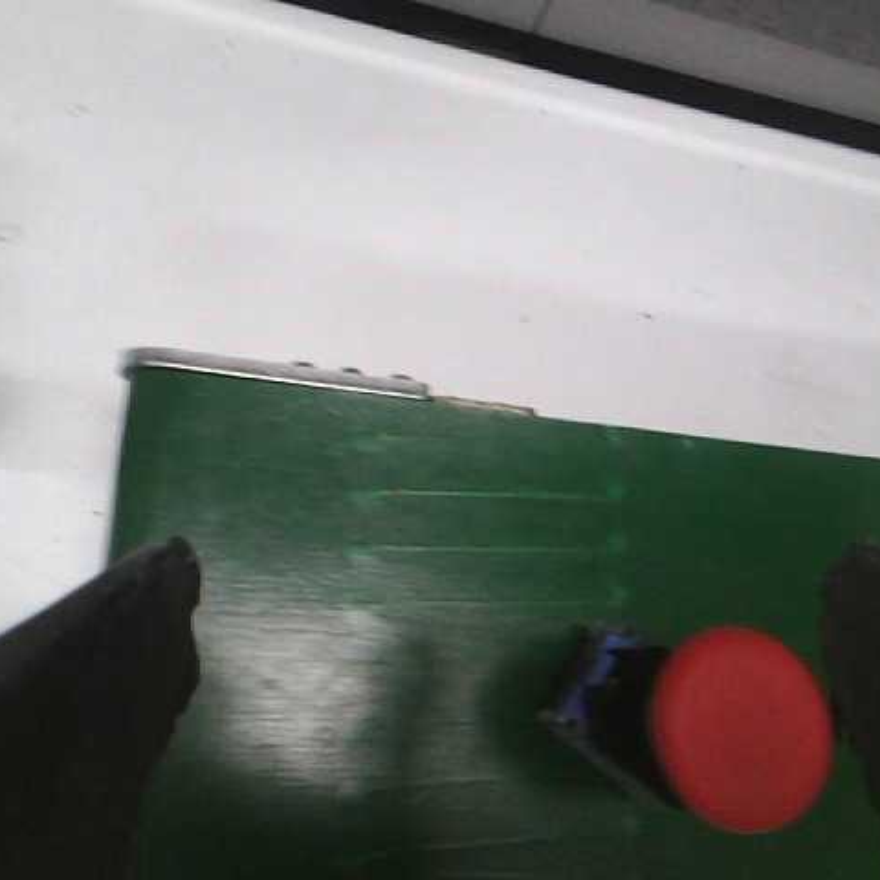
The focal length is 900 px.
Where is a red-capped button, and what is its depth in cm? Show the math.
Location: (741, 725)
Edges: (651, 729), (831, 729)
Apparent span = 831 − 651 = 180 px
Actual span ≈ 3.7 cm
Depth = focal length × actual span ÷ apparent span = 900 × 3.7 ÷ 180 = 18.5 cm
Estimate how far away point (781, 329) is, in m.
0.39
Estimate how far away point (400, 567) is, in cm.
24.2
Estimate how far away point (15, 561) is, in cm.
27.4
